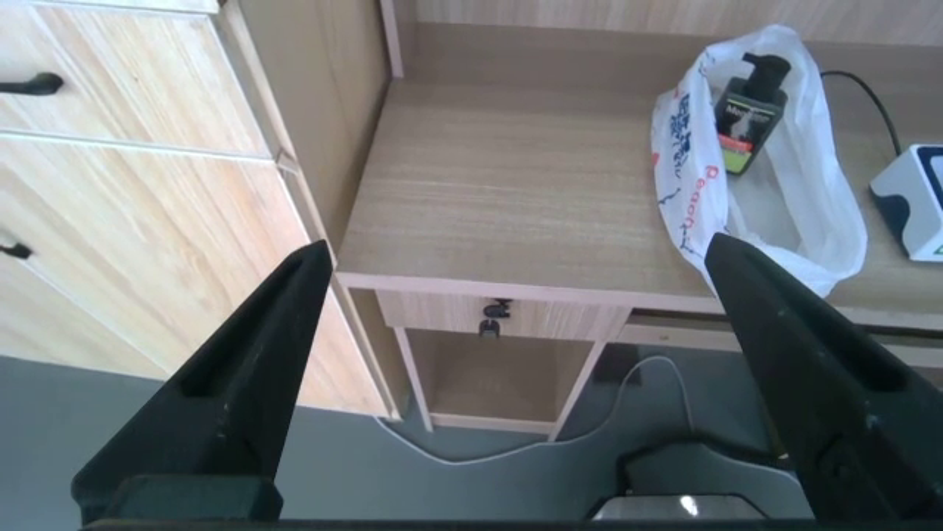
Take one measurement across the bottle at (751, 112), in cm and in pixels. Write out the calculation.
Physical span ≈ 6.3 cm
Opposite edges: (722, 96), (774, 126)
Span in the image = √((774 − 722)² + (126 − 96)²) = 60 px
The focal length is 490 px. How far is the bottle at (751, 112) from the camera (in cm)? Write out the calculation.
Depth = focal length × physical span / span in the image = 490 × 6.3 / 60 = 51.5 cm
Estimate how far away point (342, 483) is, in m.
1.059
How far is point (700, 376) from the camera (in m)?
1.187
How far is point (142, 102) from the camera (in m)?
0.400
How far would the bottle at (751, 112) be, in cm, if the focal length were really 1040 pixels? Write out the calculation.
Depth = focal length × physical span / span in the image = 1040 × 6.3 / 60 = 109.2 cm
